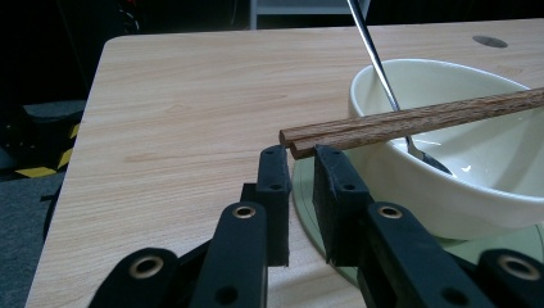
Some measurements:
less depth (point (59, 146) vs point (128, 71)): point (128, 71)
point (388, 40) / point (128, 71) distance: 35.0 centimeters
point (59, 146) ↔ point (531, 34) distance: 137.6 centimeters
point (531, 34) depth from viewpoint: 47.5 centimeters
